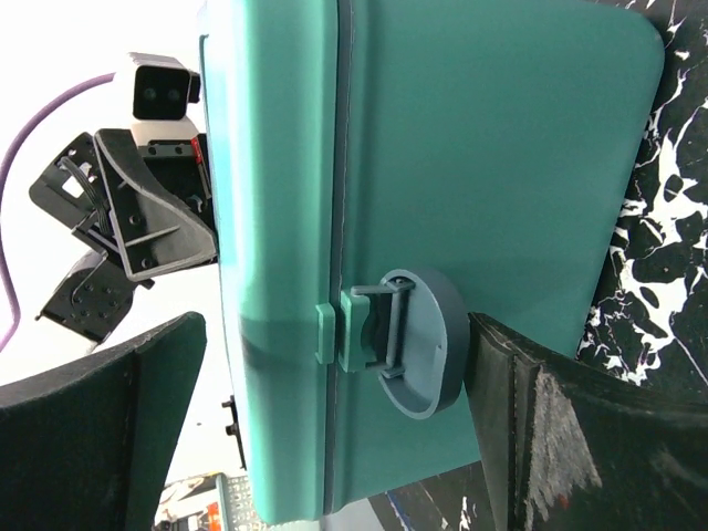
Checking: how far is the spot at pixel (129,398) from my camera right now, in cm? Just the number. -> 9.6
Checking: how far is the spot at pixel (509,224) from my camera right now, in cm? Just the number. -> 15.4
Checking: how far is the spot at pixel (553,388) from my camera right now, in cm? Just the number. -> 8.0
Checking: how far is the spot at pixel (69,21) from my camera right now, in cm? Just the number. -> 58.1
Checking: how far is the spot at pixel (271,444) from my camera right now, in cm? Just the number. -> 15.8
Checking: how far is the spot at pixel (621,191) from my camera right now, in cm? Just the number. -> 17.2
